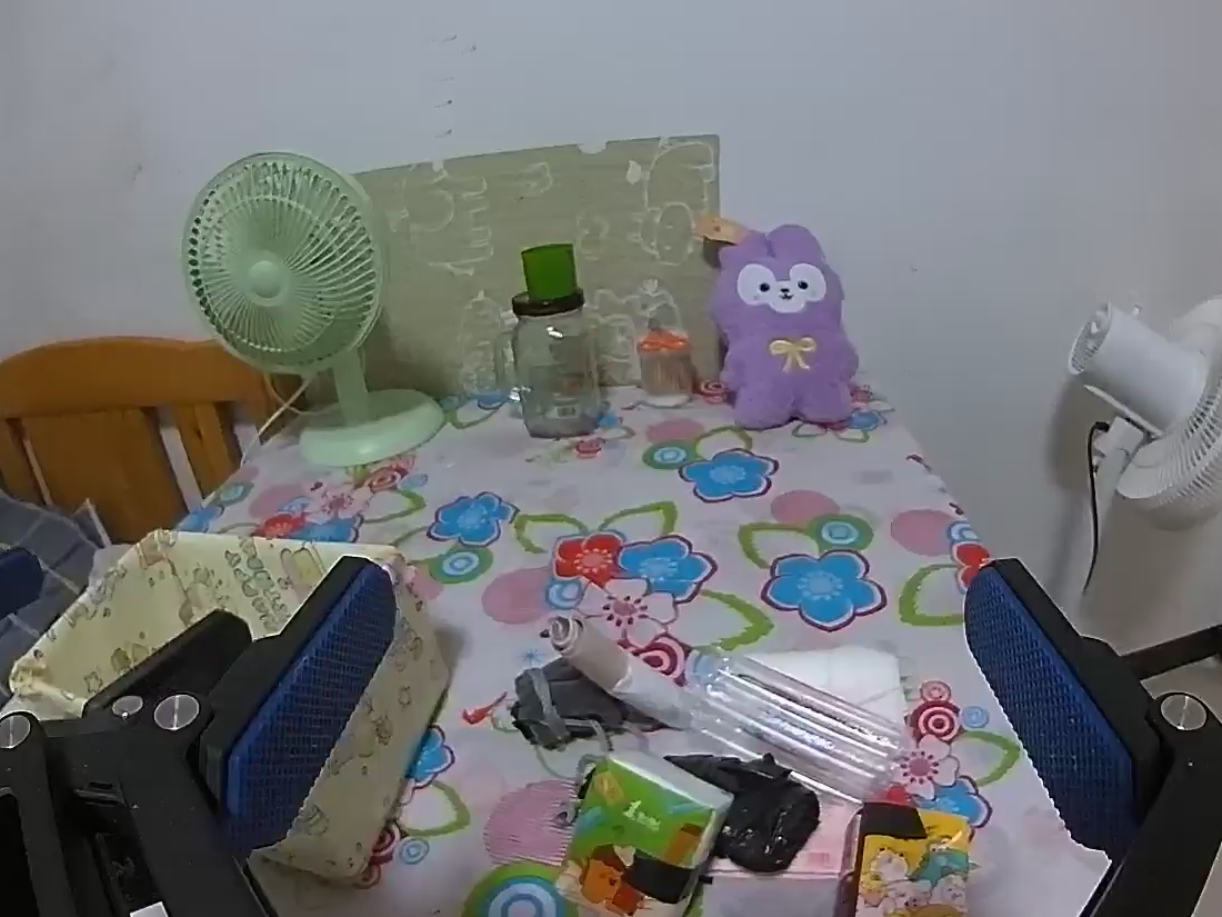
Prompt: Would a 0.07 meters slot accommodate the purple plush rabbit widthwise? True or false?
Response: false

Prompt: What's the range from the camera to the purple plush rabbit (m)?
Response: 0.683

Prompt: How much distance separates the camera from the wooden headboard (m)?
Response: 0.777

